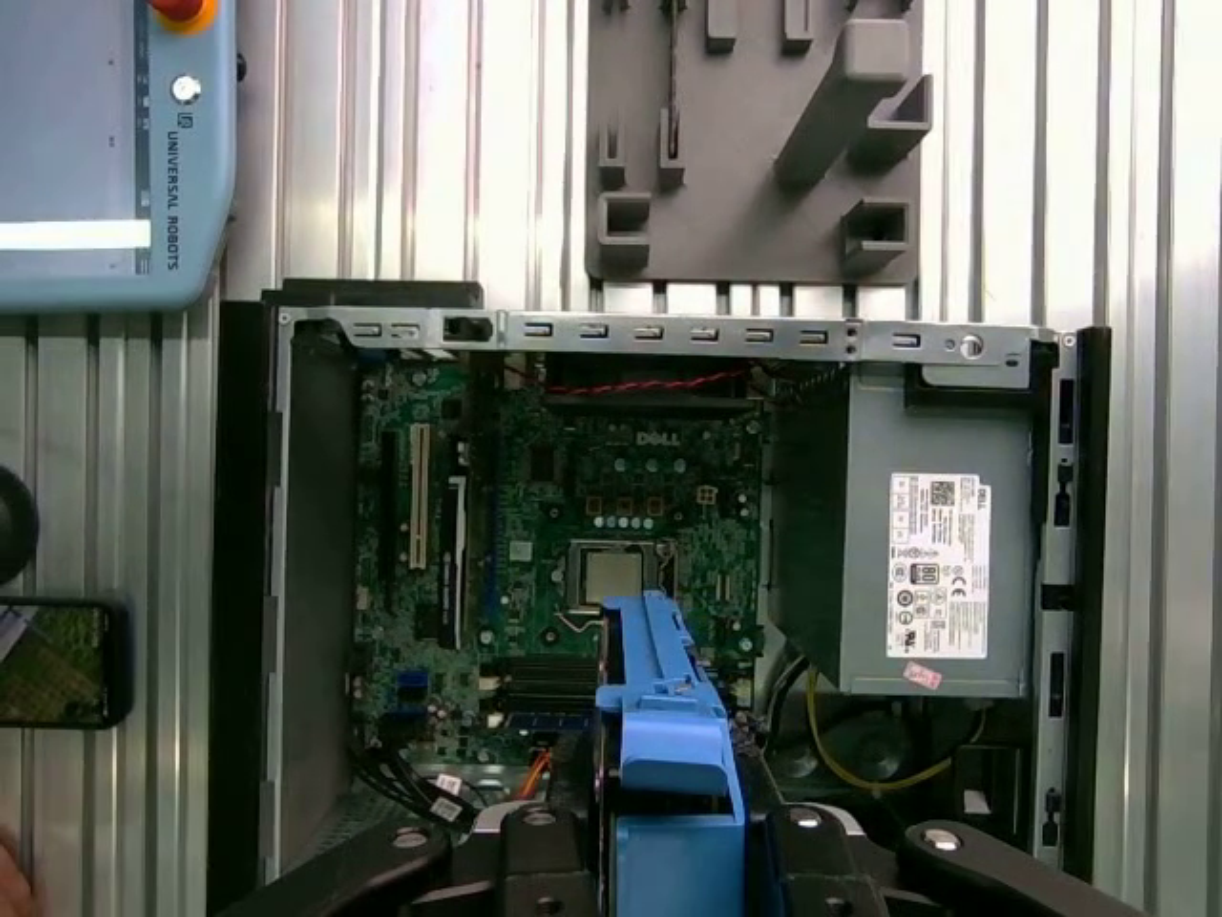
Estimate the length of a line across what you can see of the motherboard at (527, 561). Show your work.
True size ~ 24.4 cm
Opposite edges: (357, 556), (759, 568)
Size in pixels = sqrt((759 - 357)**2 + (568 - 556)**2) = 402 px
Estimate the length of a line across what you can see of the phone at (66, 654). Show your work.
True size ~ 8.1 cm
Opposite edges: (66, 598), (66, 728)
Size in pixels = 728 - 598 = 130 px
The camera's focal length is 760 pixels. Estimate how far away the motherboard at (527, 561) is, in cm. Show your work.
Depth = focal length * true size / size in pixels = 760 * 24.4 / 402 = 46.1 cm
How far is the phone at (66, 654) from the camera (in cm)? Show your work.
Depth = focal length * true size / size in pixels = 760 * 8.1 / 130 = 47.4 cm
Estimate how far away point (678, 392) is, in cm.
31.3
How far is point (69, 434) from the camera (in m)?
0.472
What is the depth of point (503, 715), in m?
0.437
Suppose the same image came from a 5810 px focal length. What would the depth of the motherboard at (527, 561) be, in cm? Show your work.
Depth = focal length * true size / size in pixels = 5810 * 24.4 / 402 = 352.6 cm
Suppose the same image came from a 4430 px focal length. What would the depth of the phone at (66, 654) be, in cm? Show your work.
Depth = focal length * true size / size in pixels = 4430 * 8.1 / 130 = 276.0 cm
